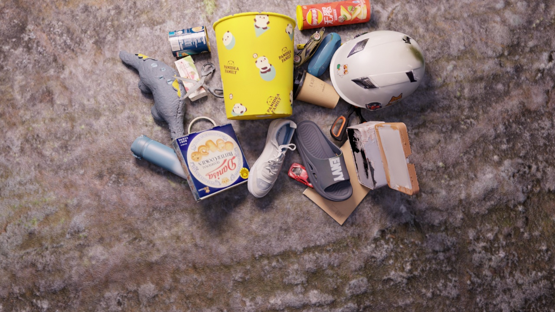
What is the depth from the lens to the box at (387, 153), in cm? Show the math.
Opposite edges: (377, 121), (391, 188)
Real size parallel to the image plane ~ 18.2 cm
Size in pixels = sqrt((391 - 377)**2 + (188 - 121)**2) = 68 px
Focal length ~ 400 px
Depth = focal length * real size / size in pixels = 400 * 18.2 / 68 = 107.1 cm
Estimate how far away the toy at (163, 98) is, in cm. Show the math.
Opposite edges: (123, 51), (173, 139)
Real size parallel to the image plane ~ 29.3 cm
Size in pixels = sqrt((173 - 123)**2 + (139 - 51)**2) = 101 px
Depth = focal length * real size / size in pixels = 400 * 29.3 / 101 = 116.0 cm
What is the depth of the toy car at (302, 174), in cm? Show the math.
Opposite edges: (288, 173), (313, 186)
Real size parallel to the image plane ~ 8.3 cm
Size in pixels = sqrt((313 - 288)**2 + (186 - 173)**2) = 28 px
Depth = focal length * real size / size in pixels = 400 * 8.3 / 28 = 118.6 cm
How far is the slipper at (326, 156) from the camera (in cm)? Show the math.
Opposite edges: (307, 120), (340, 201)
Real size parallel to the image plane ~ 24.8 cm
Size in pixels = sqrt((340 - 307)**2 + (201 - 120)**2) = 87 px
Depth = focal length * real size / size in pixels = 400 * 24.8 / 87 = 114.0 cm
